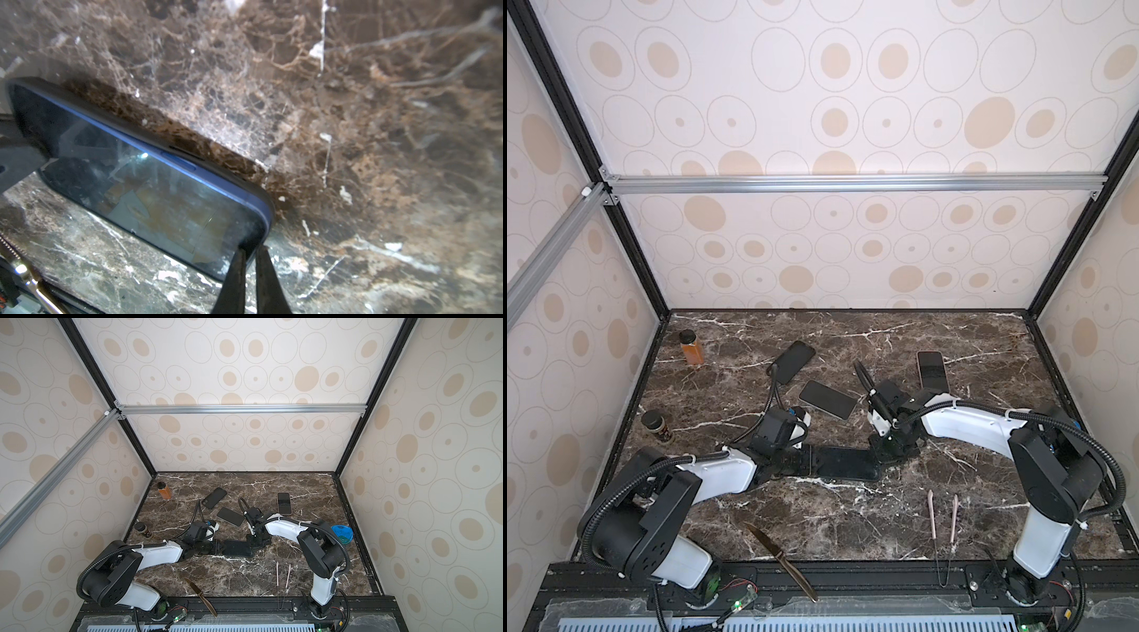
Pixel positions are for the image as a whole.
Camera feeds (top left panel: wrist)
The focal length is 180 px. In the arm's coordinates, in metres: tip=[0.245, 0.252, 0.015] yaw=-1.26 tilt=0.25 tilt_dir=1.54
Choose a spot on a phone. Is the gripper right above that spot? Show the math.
Phone: at (152, 184)
Where the gripper would land: (254, 237)
Offset right in the picture ≈ -0.057 m
Offset up in the picture ≈ 0.031 m
Picture right, in the arm's axes = (cos(yaw), sin(yaw)) = (cos(-1.26), sin(-1.26)) = (0.306, -0.952)
Picture up, in the arm's axes = (-sin(yaw), cos(yaw)) = (0.952, 0.306)
Move = offset right · picture right + offset up · picture up = -0.057 · (0.306, -0.952) + 0.031 · (0.952, 0.306) = (0.012, 0.064) m
Target = tip + move = (0.245, 0.252) + (0.012, 0.064) = (0.257, 0.316) m
Length of the move = √(0.012² + 0.064²) = 0.065 m
Lined up (within 0.02 m)? 0.065 ≥ 0.02, so no
